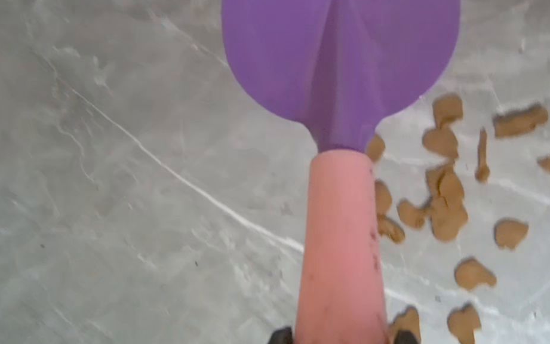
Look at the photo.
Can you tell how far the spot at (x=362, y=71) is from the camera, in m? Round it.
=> approx. 0.10m
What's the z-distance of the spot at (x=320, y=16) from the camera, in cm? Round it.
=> approx. 11cm
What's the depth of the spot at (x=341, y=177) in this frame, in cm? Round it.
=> approx. 10cm
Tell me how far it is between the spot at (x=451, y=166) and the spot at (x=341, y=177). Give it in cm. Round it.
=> approx. 23cm
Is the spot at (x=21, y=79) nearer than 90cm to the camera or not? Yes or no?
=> yes
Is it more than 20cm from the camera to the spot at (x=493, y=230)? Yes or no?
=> yes
